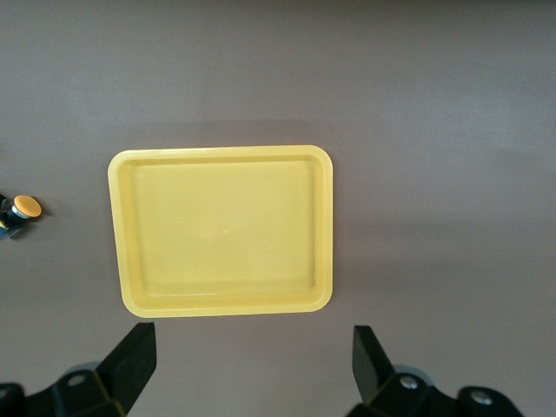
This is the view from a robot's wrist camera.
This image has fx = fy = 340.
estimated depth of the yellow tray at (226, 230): 54.2 centimeters
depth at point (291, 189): 53.4 centimeters
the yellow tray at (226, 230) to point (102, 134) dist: 23.9 centimeters
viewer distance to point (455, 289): 57.2 centimeters
